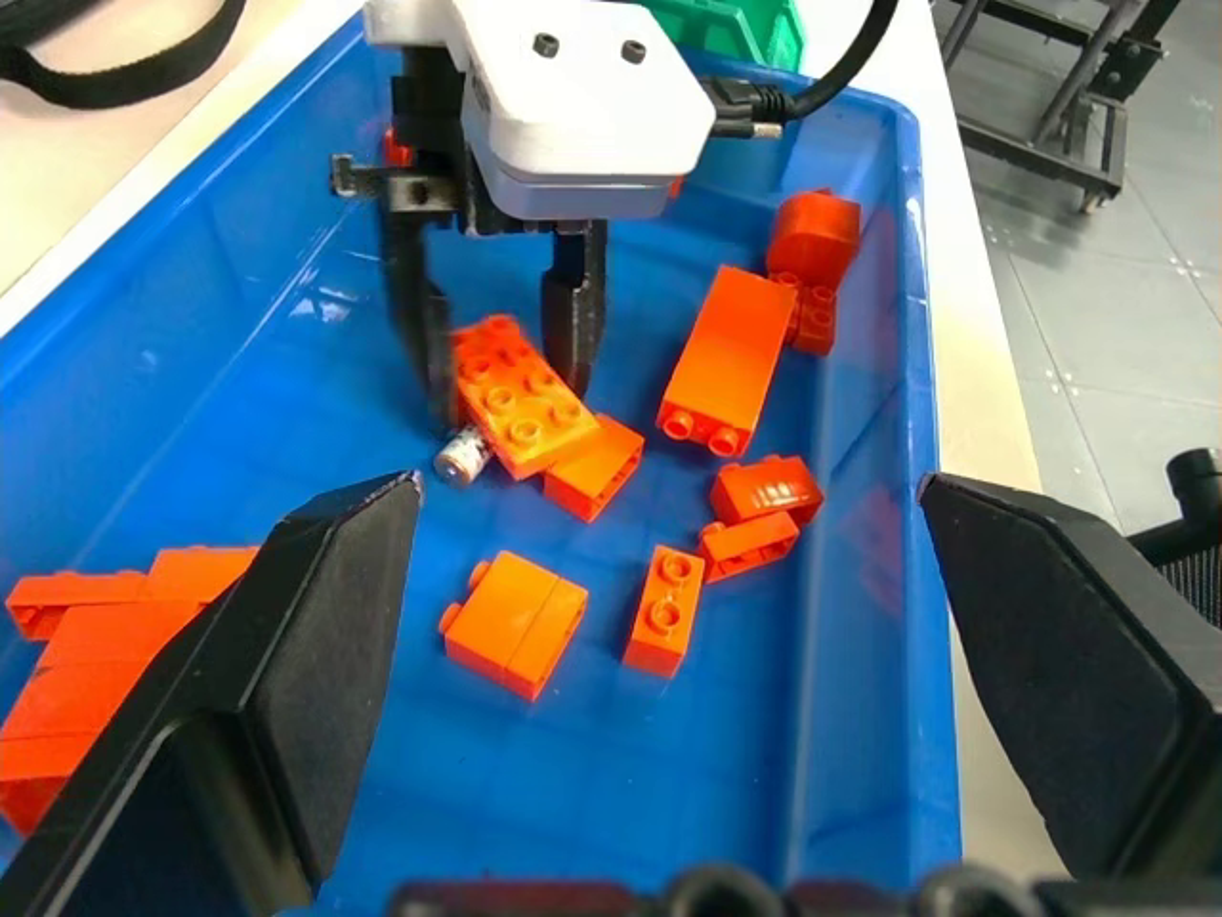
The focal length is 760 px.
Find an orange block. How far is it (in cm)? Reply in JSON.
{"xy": [722, 373], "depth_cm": 24.1}
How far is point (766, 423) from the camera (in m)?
0.262
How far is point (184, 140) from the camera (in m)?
0.315
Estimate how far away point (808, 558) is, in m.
0.222
